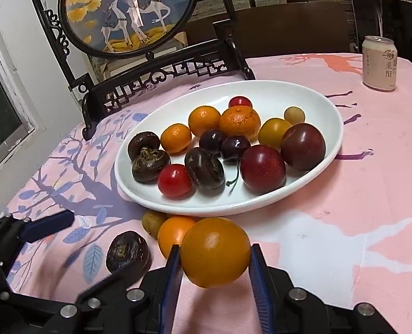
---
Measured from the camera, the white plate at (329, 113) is 223 mm away.
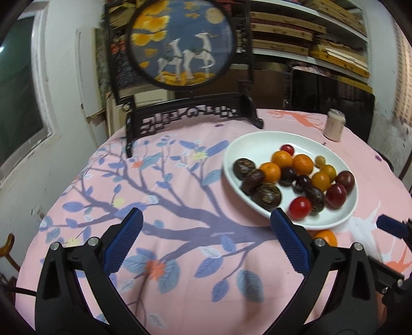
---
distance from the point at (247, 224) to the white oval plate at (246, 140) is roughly 178 mm
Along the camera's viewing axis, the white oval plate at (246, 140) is 315 mm out.
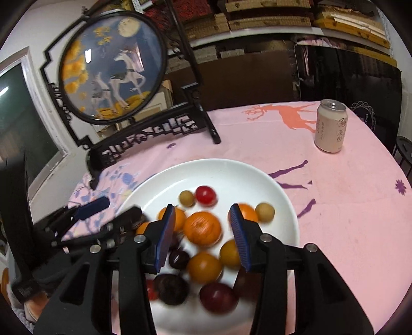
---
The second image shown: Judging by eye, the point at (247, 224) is 194 mm from the camera.
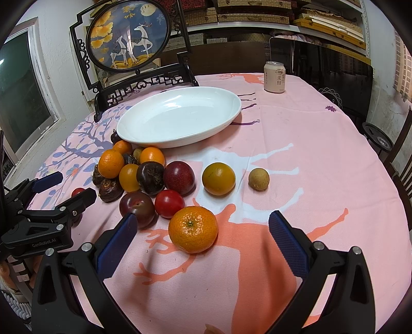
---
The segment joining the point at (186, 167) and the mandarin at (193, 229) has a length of 77 mm.
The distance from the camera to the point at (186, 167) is 180 mm.
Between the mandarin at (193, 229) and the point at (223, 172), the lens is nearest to the mandarin at (193, 229).
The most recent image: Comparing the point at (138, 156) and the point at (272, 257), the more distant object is the point at (138, 156).
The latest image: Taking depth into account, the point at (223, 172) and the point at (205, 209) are 47 mm apart.
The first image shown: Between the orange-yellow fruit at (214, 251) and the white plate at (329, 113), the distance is 203 mm.
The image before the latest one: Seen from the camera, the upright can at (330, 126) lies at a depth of 199 mm.
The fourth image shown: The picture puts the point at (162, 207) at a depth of 154 mm.
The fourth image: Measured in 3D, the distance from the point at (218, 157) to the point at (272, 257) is 149 mm.
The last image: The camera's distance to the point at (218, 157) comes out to 224 mm.
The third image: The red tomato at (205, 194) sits 215 mm from the camera.
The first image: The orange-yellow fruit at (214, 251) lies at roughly 102 mm from the camera.
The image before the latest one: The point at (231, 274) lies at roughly 147 mm from the camera.
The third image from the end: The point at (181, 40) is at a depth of 308 mm.
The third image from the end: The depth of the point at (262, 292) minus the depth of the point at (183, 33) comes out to -180 mm.
